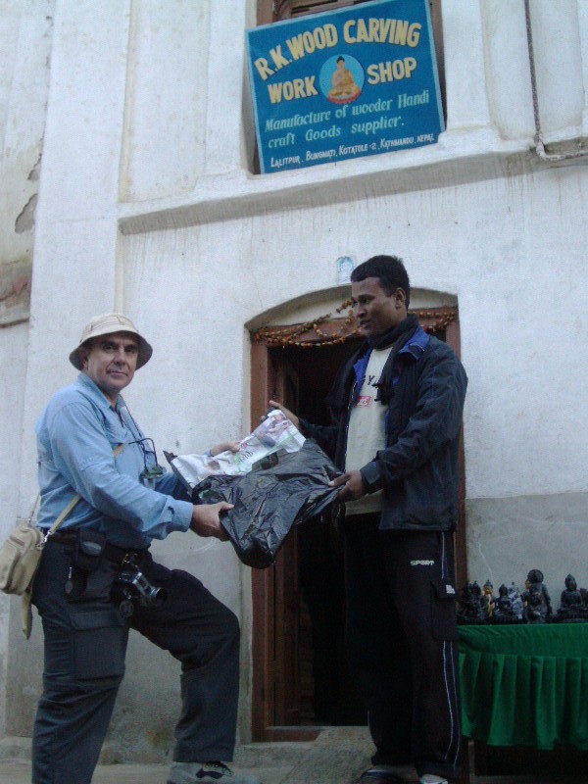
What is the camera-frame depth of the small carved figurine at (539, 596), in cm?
413.7
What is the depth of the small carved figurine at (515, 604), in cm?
410.0
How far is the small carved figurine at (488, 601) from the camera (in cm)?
417.6
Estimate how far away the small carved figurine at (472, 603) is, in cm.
416.0
